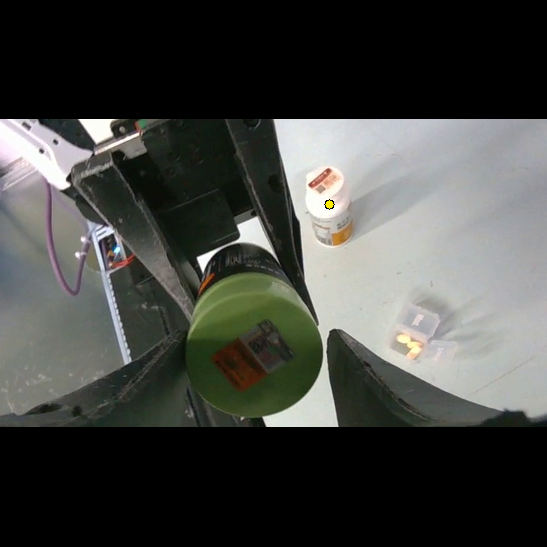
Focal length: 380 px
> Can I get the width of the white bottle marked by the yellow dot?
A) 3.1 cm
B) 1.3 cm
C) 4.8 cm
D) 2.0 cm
C
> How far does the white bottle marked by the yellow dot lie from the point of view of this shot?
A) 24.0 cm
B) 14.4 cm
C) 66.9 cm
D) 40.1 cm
D
